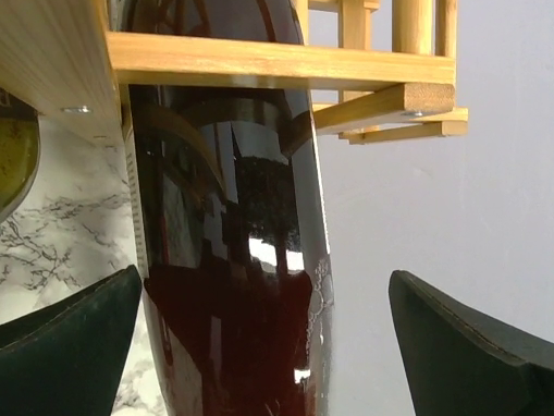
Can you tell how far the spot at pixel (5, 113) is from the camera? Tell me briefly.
About 137 mm.

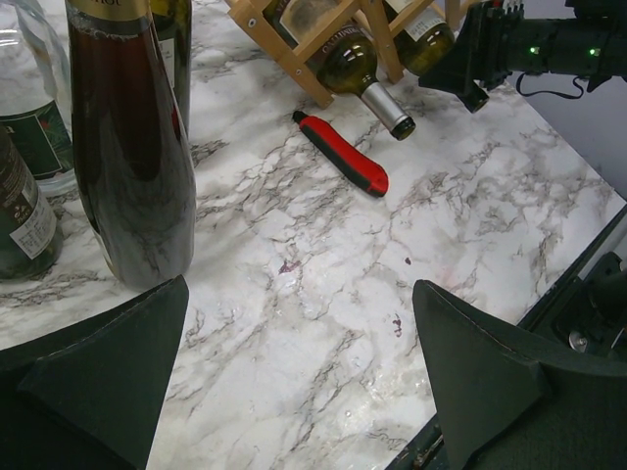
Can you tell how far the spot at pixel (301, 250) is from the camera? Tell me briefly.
About 424 mm.

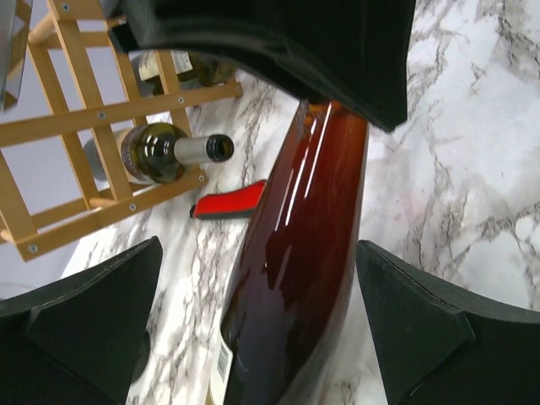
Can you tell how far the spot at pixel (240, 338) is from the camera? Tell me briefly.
About 174 mm.

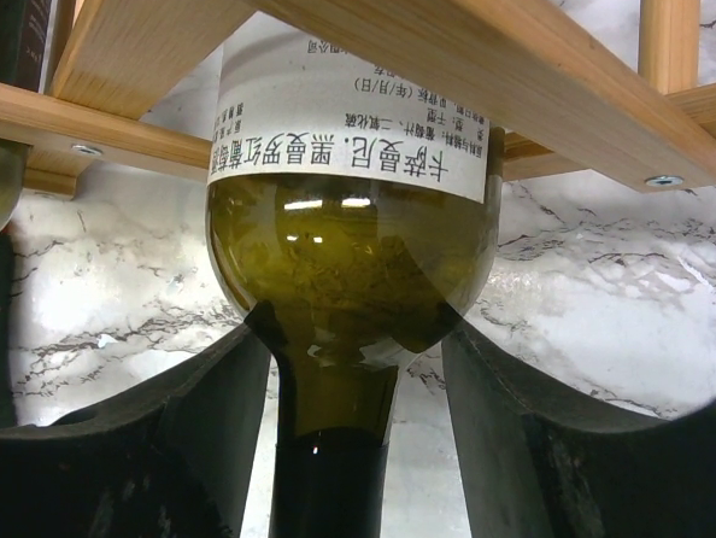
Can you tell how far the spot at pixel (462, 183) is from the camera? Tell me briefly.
About 94 mm.

